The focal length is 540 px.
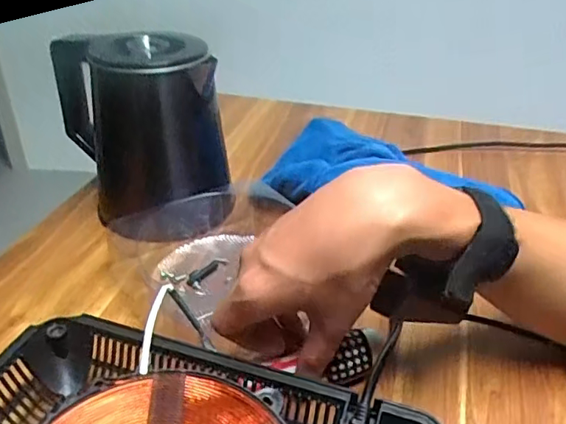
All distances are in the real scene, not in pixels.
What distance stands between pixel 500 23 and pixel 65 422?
0.431m

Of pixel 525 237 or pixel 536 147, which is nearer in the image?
pixel 525 237

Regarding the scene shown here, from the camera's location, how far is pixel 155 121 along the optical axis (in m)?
0.528

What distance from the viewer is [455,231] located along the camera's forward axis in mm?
307

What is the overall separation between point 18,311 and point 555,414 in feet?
1.401

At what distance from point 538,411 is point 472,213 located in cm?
16.5

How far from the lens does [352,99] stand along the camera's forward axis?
2.496 feet

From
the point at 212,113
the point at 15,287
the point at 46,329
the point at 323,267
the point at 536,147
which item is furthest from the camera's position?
the point at 536,147

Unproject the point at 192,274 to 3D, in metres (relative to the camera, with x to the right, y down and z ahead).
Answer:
(-0.083, 0.058, 0.500)

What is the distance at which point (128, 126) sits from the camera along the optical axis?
528 millimetres

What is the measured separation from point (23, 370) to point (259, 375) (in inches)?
6.23

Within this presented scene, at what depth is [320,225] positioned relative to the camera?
30.9 centimetres

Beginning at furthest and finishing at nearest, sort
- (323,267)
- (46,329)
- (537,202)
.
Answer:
1. (537,202)
2. (46,329)
3. (323,267)

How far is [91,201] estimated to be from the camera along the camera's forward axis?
619mm

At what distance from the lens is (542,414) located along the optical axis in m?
0.378

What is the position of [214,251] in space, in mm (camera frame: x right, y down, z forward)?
(-69, 39, 544)

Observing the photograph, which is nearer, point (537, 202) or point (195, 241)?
point (195, 241)

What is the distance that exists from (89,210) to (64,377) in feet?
0.869

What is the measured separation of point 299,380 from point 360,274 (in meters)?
0.084

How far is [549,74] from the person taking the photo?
607 mm

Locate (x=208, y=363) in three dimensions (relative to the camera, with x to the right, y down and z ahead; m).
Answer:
(-0.048, 0.098, 0.351)

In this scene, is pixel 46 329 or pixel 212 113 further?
pixel 212 113

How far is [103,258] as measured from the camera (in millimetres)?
523
